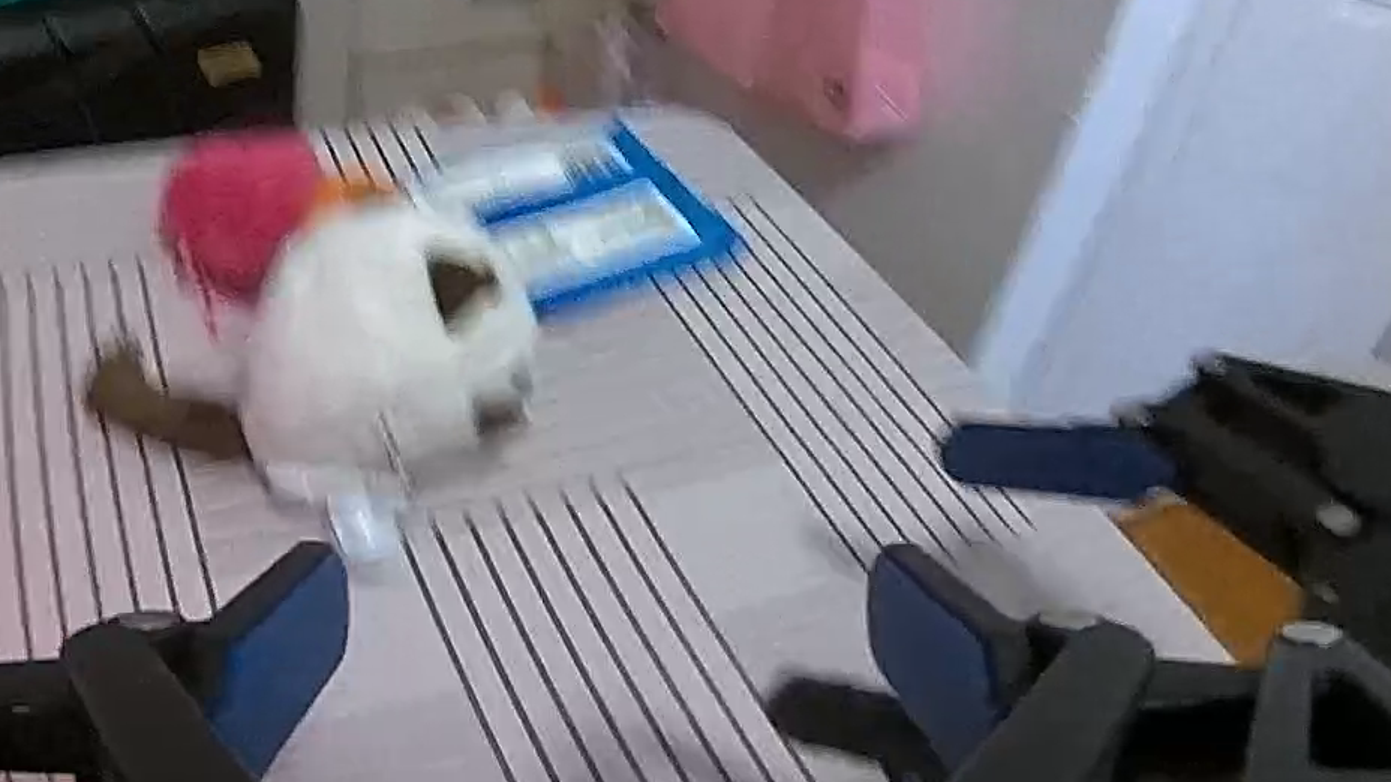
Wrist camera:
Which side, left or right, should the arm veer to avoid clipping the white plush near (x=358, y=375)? Right.
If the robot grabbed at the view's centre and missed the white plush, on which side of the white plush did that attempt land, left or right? Right.
